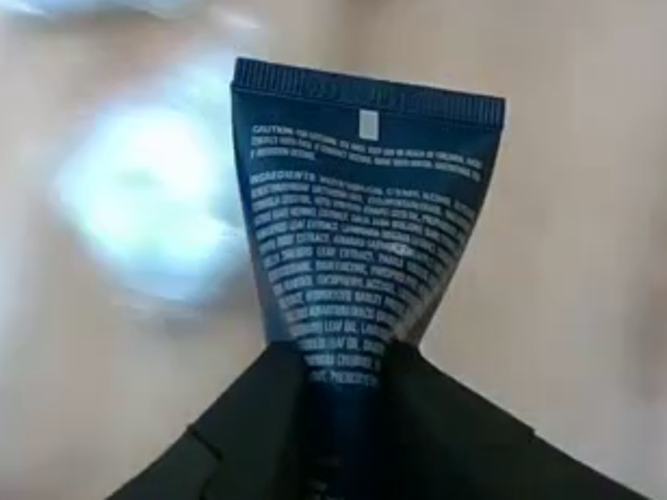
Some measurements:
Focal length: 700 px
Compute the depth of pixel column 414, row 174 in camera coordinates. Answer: About 10.9 centimetres from the camera.
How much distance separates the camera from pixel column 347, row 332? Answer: About 9.8 centimetres from the camera.
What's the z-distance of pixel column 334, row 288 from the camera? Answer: That's 10.0 centimetres.
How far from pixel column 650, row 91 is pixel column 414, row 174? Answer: Around 14.9 centimetres.
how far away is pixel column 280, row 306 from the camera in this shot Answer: 10.1 centimetres from the camera.
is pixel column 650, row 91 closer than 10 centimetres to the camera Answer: No
